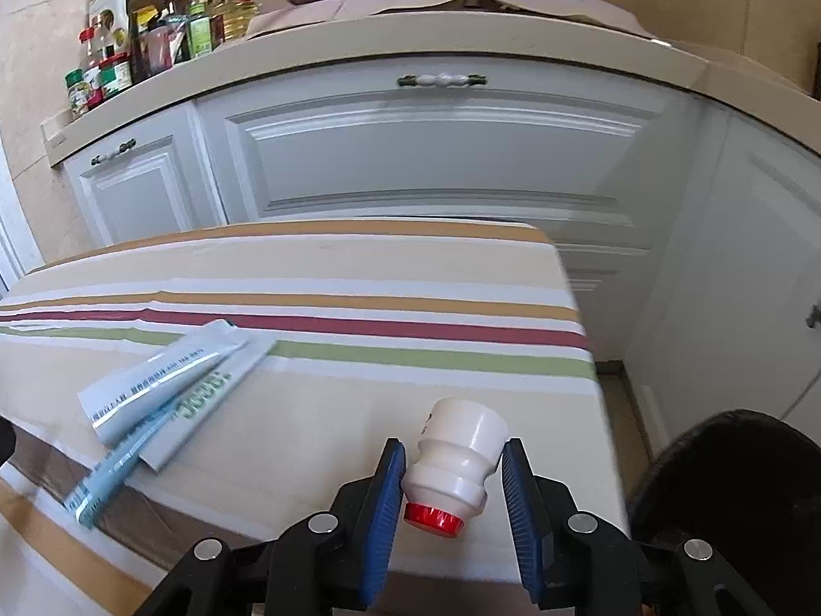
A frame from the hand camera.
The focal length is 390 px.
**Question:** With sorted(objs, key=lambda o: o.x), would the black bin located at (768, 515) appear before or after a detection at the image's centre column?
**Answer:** after

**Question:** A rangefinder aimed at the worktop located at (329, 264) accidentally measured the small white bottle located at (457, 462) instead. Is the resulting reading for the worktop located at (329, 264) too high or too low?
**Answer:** too low

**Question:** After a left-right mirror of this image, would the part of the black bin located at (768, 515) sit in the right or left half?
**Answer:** left

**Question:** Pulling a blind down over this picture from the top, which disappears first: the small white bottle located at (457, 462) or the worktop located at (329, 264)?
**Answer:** the worktop

